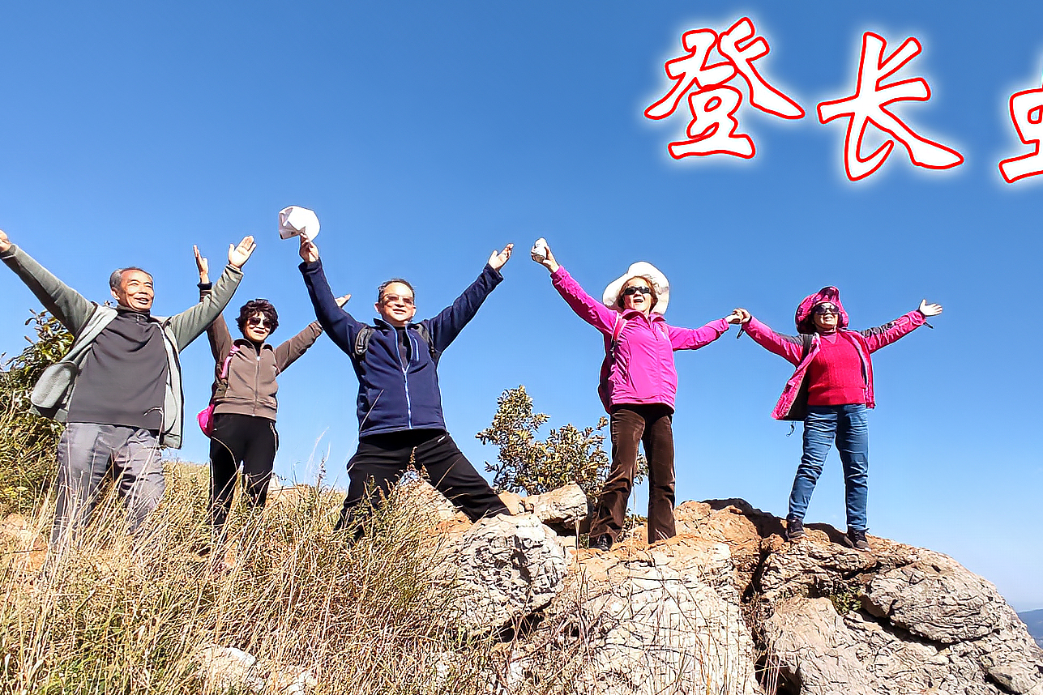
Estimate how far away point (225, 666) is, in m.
3.11
